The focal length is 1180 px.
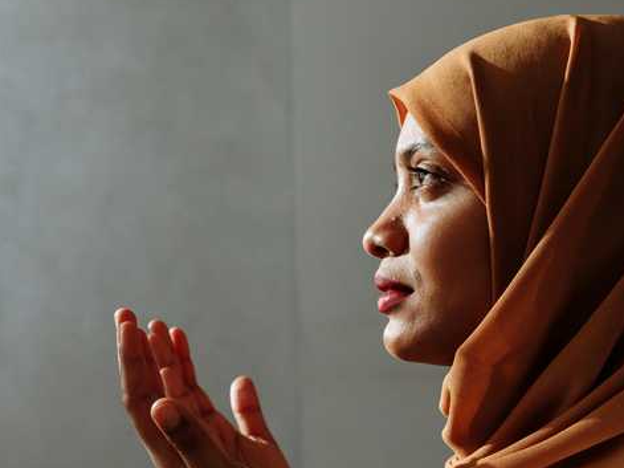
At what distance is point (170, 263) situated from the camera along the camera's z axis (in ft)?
14.2

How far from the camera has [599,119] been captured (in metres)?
1.10

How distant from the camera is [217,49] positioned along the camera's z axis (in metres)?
4.38

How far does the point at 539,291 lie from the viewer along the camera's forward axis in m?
1.05

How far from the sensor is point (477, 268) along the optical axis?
43.6 inches

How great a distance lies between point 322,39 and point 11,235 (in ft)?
4.44

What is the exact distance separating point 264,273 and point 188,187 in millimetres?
421

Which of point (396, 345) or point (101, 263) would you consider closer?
point (396, 345)

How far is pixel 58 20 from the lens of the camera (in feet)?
14.6

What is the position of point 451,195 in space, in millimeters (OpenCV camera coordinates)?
(130, -35, 1125)

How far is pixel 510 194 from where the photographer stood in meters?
1.09

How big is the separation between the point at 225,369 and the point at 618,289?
11.0 ft

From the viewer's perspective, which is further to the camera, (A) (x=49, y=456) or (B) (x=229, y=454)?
(A) (x=49, y=456)

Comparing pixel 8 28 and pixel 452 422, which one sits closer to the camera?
pixel 452 422

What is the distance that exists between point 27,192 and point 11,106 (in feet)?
1.07

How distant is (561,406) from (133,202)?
11.3ft

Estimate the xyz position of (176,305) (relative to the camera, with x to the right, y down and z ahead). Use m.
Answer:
(-0.49, 0.26, 4.31)

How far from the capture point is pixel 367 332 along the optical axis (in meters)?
4.09

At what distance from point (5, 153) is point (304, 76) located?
1164 millimetres

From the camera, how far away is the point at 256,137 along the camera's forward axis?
435 cm

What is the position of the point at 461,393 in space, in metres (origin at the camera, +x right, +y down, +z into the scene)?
(0.14, 0.15, 1.08)
